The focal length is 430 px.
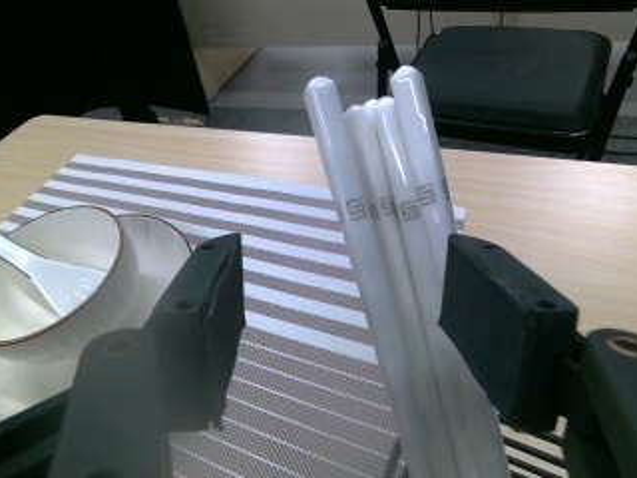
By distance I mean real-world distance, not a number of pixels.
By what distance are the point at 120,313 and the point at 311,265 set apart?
0.14m

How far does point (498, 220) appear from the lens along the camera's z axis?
0.34 metres

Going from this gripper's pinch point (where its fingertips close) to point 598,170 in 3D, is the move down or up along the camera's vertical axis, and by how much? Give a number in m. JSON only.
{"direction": "up", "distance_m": 0.062}

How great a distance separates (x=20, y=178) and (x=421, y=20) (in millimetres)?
1272

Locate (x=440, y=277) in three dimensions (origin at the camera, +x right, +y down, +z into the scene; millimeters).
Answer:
(27, 8, 95)

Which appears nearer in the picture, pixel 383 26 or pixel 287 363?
pixel 287 363

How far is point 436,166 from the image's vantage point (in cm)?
11.1

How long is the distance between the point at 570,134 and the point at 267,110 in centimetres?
127.2

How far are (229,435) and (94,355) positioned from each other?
0.22m

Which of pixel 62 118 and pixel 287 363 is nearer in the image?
pixel 287 363

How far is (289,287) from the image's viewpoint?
32.6cm

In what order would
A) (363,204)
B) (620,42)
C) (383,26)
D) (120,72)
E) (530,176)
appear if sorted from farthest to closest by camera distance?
(120,72) → (620,42) → (383,26) → (530,176) → (363,204)

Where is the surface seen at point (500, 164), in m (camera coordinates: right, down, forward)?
(0.158, -0.065, 0.379)

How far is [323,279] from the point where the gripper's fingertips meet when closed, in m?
0.21

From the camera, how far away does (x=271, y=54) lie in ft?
7.06

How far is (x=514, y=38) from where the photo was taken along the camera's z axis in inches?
38.15

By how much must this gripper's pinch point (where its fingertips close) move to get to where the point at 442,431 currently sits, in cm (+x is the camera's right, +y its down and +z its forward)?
(2.8, 4.6, 0.6)

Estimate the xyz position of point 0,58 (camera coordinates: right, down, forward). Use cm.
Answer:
(-98.9, -56.2, 130.4)

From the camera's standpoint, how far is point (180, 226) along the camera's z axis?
395 millimetres

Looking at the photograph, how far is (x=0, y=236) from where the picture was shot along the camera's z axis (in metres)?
0.30

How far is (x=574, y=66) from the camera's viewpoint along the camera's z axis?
85.6cm

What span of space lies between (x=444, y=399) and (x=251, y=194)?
32.6 centimetres

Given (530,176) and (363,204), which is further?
(530,176)

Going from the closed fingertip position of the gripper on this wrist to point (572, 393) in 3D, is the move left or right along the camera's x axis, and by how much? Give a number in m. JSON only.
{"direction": "right", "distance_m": 0.036}

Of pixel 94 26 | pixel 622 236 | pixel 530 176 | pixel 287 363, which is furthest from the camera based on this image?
pixel 94 26

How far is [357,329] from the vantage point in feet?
0.96

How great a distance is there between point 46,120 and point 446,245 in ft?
2.22
